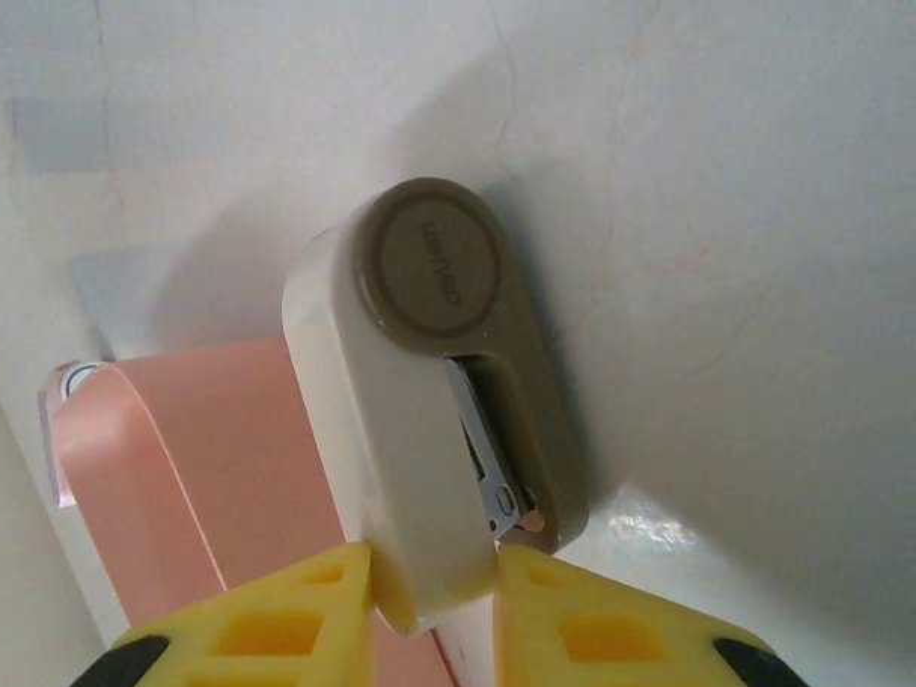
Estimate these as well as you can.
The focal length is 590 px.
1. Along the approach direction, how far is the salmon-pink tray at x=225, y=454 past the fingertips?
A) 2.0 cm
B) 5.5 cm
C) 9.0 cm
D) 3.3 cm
D
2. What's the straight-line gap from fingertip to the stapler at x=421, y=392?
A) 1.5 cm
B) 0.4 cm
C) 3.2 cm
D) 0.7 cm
C
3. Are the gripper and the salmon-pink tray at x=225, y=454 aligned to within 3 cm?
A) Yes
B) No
B
